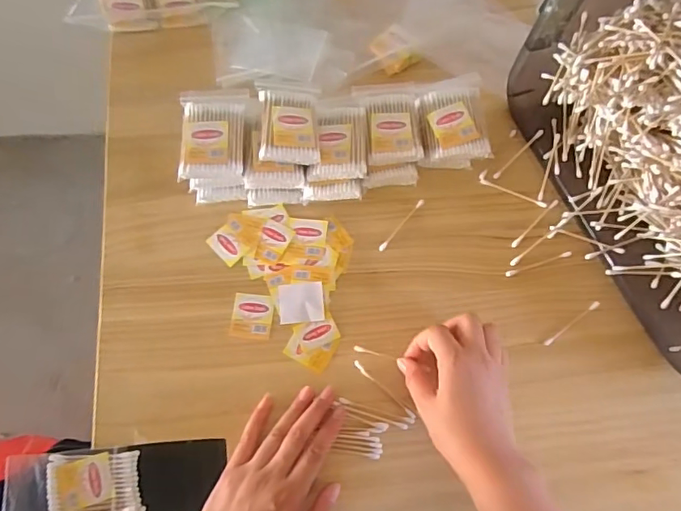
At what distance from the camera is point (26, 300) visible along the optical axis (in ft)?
3.45

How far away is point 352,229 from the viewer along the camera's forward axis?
1.738ft

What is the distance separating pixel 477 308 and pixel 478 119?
18.8 centimetres

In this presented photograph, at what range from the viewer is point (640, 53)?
48.5cm

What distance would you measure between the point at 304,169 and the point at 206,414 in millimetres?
248

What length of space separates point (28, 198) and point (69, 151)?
13.0cm

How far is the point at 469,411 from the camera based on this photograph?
1.323ft

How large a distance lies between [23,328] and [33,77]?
63.7 cm

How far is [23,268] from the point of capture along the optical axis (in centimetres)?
107.0

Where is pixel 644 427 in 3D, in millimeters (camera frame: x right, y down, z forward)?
(284, 161, 488)

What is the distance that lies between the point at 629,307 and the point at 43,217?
1092 millimetres

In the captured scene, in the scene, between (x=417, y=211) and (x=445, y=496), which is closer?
(x=445, y=496)

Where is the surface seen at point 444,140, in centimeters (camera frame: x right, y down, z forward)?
(10.2, -11.3, 51.1)

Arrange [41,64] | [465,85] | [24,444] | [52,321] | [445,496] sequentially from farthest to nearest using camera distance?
[41,64], [52,321], [24,444], [465,85], [445,496]

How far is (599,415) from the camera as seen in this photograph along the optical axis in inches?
19.26

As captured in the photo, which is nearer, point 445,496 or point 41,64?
point 445,496

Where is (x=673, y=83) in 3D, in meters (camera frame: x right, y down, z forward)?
(0.301, -0.155, 0.475)

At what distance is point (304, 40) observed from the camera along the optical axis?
581 millimetres

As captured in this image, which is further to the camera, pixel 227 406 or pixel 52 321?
pixel 52 321

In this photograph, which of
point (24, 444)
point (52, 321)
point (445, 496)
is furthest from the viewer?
point (52, 321)

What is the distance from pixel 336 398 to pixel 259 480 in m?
0.10

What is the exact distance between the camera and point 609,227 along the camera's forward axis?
0.52m

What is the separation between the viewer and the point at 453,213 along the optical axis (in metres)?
0.54
